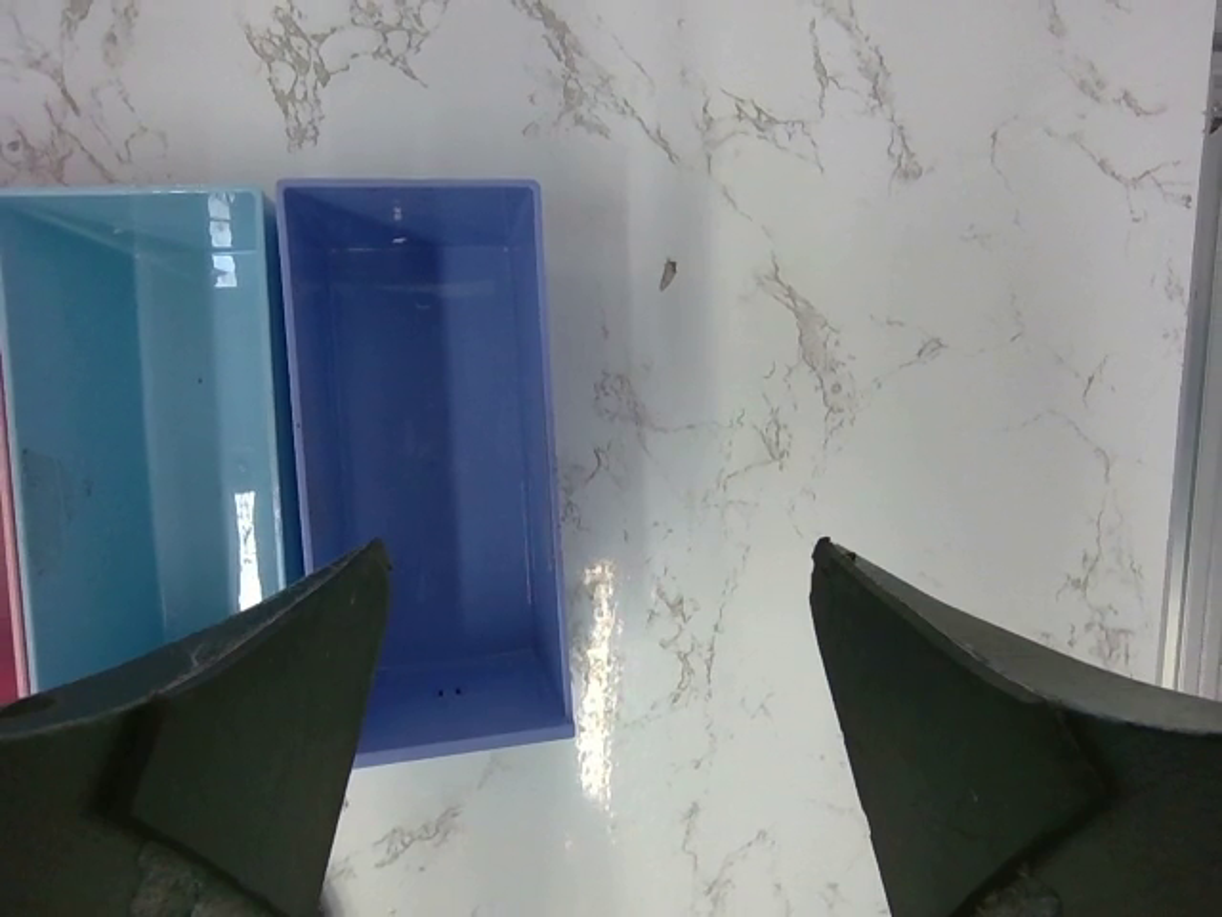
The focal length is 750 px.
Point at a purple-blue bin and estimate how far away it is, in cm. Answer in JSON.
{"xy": [411, 440], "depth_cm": 28.5}
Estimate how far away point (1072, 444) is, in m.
0.312
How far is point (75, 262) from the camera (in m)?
0.234
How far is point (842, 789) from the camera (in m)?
0.311
